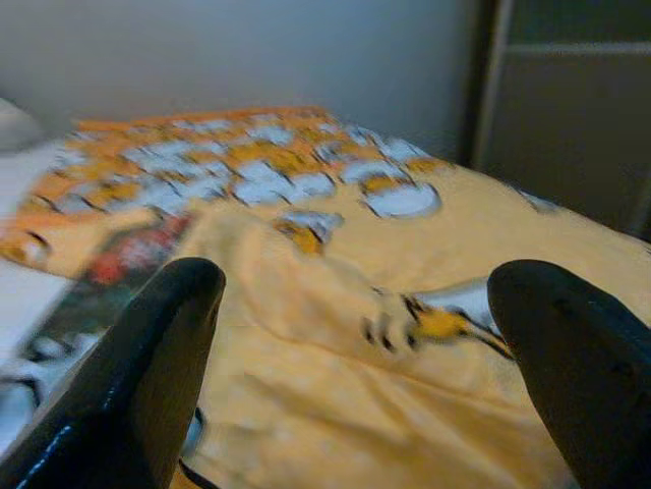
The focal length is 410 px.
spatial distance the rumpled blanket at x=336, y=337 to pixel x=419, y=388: 7.3 cm.
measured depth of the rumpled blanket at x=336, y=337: 33.0 cm.
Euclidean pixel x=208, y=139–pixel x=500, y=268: 102.9 cm.
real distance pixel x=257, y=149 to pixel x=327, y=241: 49.0 cm.
